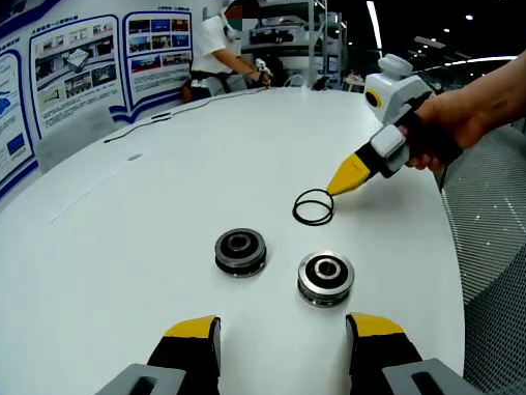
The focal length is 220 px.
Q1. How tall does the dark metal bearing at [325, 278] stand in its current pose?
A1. 2.1 cm

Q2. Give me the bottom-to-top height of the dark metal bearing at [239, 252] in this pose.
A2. 2.1 cm

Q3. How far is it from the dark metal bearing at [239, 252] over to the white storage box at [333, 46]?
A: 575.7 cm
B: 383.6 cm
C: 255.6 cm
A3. B

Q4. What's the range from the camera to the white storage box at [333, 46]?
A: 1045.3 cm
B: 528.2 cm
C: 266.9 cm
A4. C

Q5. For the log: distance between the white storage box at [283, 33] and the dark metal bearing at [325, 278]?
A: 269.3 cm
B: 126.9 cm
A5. A

